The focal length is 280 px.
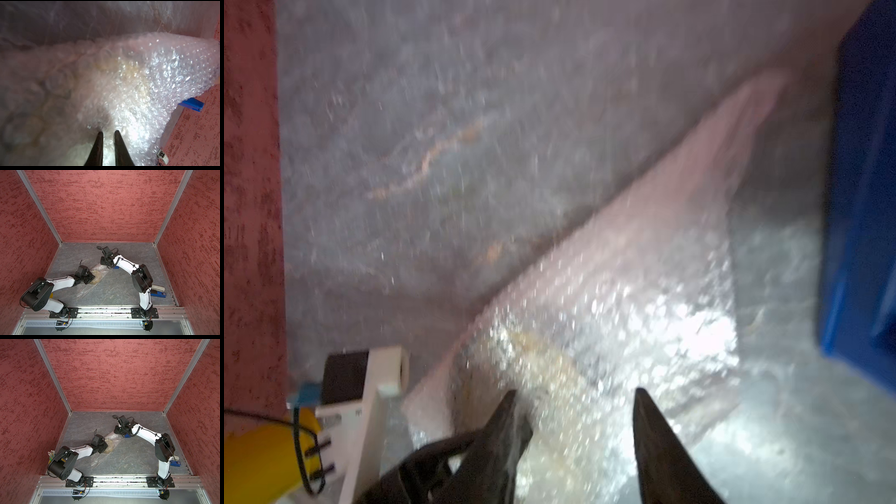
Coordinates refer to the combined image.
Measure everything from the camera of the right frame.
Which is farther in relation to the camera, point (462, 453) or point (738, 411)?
point (462, 453)

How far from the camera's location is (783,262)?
0.501 ft

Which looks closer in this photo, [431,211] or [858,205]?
[858,205]

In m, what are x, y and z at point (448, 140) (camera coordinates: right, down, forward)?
(-0.103, -0.097, 0.268)

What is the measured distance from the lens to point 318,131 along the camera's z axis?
0.375 metres

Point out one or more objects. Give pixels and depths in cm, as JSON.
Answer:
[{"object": "wrap", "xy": [631, 305], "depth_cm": 19.5}]

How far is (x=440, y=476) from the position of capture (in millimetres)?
185

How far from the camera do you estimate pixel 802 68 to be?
0.470ft

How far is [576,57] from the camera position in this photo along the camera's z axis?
0.668 feet

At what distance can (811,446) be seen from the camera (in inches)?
6.01

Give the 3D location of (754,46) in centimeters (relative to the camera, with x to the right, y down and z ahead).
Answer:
(11.0, -10.8, 15.3)

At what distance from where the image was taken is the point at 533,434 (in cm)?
23.4

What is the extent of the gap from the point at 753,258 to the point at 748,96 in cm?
8.6

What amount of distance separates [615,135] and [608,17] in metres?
0.075

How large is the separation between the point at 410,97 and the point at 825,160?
1.119 ft

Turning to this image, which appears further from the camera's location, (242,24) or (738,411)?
(242,24)

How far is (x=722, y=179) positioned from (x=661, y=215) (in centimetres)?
4.0

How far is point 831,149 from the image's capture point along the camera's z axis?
5.48 inches
